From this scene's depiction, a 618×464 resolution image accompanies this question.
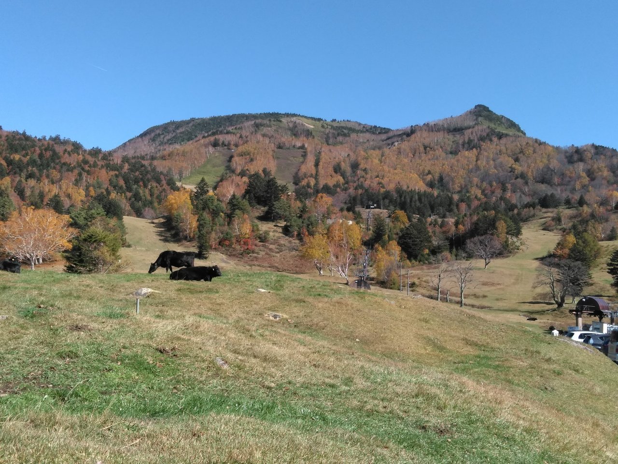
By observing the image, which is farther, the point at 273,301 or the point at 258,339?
the point at 273,301

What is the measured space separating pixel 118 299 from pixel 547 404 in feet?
55.3

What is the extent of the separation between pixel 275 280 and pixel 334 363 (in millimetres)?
18312

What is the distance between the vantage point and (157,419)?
22.4 feet

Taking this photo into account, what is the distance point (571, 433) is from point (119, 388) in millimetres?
10187

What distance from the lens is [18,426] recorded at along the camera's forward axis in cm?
534

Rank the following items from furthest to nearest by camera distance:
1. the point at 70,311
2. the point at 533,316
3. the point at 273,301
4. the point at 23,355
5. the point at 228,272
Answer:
the point at 533,316 → the point at 228,272 → the point at 273,301 → the point at 70,311 → the point at 23,355

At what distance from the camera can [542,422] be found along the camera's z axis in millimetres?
10750

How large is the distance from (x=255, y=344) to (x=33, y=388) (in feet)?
20.8

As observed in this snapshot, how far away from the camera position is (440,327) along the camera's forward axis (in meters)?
26.1

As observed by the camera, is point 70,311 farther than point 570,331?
No

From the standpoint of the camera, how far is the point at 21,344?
943 cm

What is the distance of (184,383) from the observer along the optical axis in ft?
30.0

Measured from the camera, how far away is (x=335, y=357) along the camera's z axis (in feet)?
45.5

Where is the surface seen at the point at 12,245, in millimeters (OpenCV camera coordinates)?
(-41540, 1859, 61594)

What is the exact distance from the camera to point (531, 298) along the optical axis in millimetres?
76875

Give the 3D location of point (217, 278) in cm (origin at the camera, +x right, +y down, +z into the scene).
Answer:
(-622, 315, 2975)

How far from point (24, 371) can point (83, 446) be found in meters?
4.39

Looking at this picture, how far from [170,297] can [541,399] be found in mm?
16704

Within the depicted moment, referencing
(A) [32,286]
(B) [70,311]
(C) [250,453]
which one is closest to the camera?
(C) [250,453]

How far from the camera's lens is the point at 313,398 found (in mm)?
9633

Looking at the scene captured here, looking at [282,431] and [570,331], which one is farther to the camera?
[570,331]

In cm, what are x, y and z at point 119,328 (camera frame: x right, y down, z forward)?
(-492, 251, 1141)
